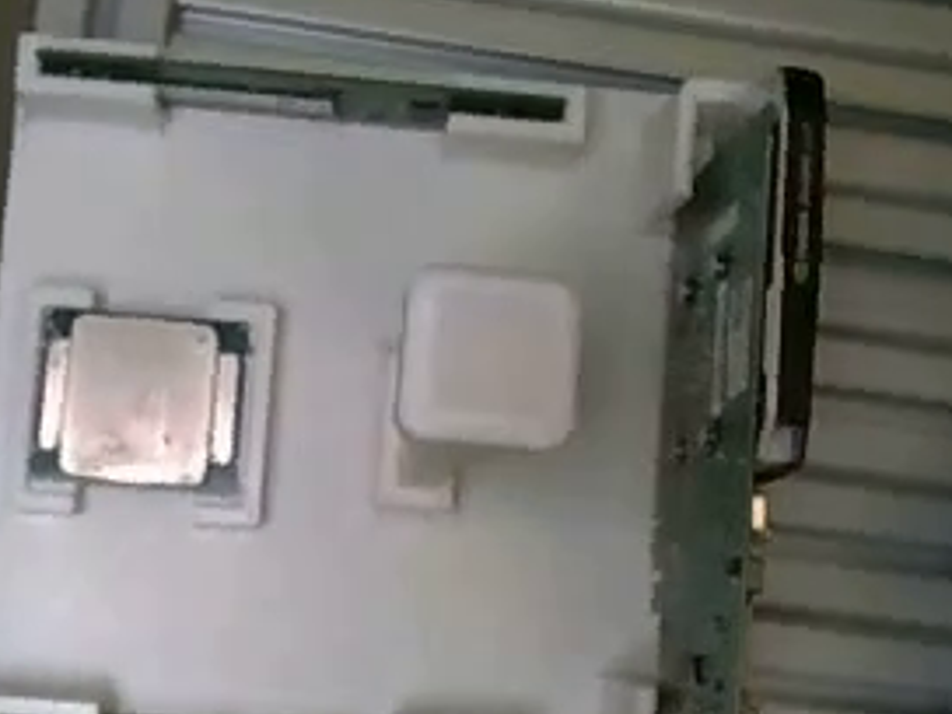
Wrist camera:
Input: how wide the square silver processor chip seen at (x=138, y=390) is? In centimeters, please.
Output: 4.9 cm
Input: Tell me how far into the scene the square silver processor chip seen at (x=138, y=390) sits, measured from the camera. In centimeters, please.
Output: 35.0 cm
